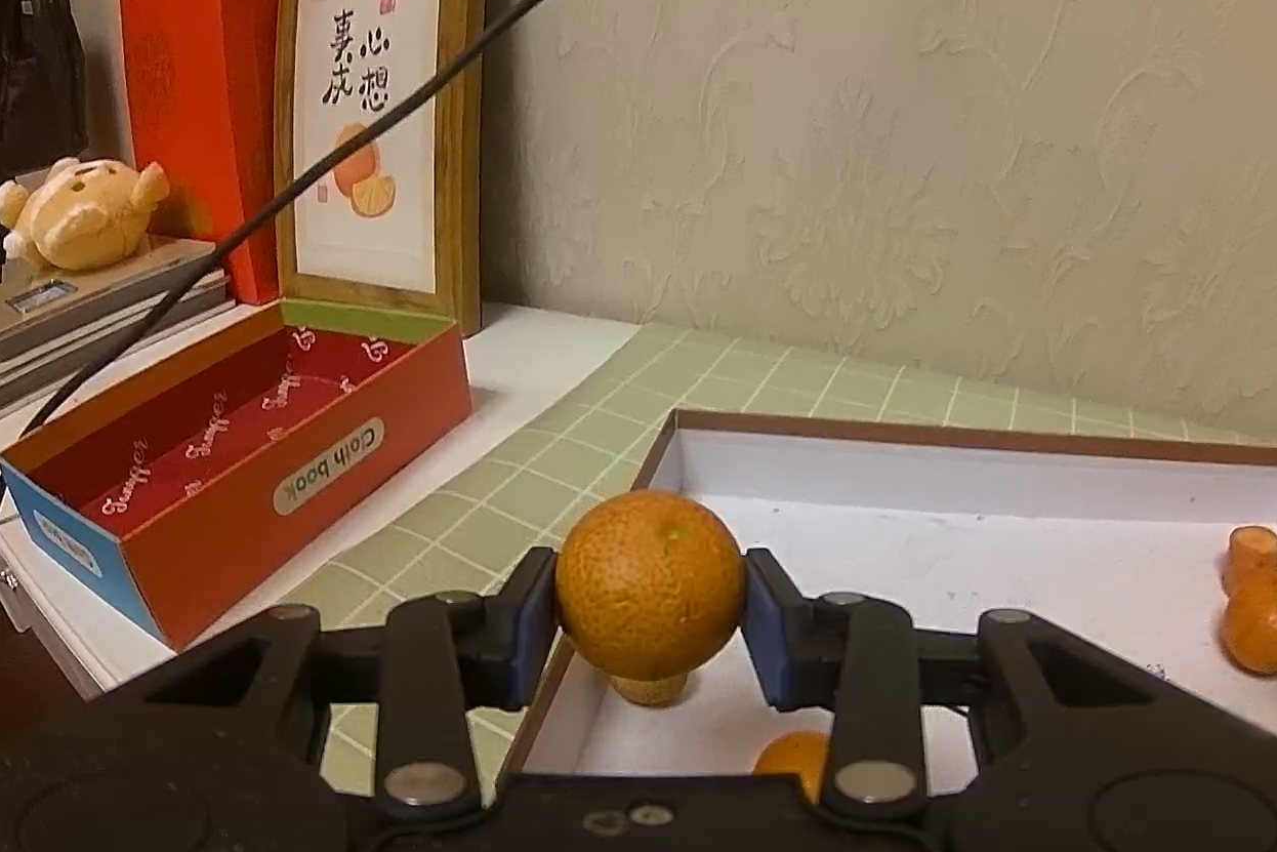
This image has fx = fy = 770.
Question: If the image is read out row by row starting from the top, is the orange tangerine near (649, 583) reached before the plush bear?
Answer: no

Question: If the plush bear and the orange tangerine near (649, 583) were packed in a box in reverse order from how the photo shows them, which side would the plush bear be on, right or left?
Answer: right

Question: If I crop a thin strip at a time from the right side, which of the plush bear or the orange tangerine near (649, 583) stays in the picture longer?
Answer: the plush bear

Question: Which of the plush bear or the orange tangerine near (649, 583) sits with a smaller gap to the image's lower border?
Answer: the orange tangerine

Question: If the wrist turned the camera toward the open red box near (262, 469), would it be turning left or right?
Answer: left

